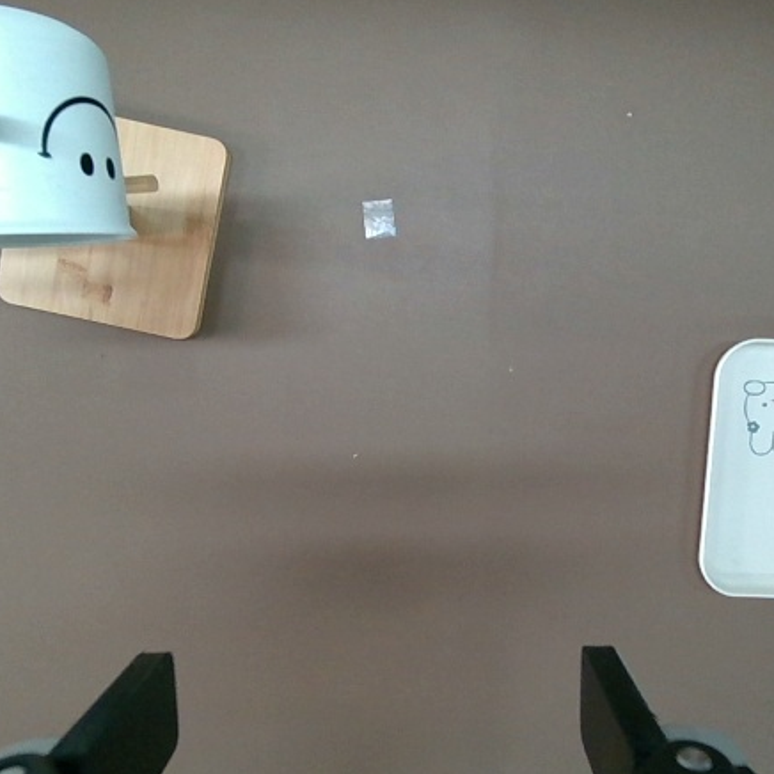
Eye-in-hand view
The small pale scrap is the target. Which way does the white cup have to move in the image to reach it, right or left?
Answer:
Right.
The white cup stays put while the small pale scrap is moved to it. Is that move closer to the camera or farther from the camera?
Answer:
Closer.
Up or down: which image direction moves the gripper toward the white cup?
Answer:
Up.
